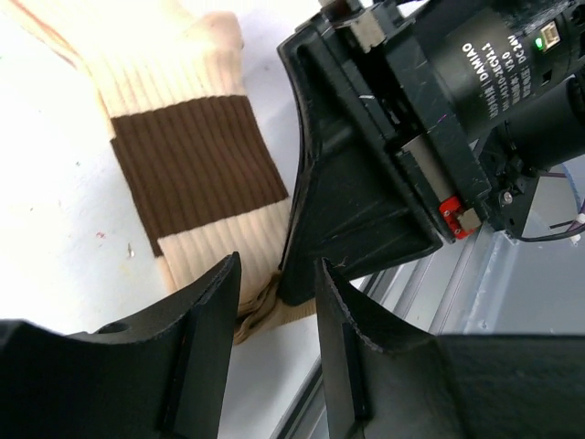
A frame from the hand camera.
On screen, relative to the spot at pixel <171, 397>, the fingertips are higher.
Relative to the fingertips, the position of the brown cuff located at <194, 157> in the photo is higher.
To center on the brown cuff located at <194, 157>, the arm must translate left.
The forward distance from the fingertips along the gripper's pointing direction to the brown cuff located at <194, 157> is 6.7 cm.
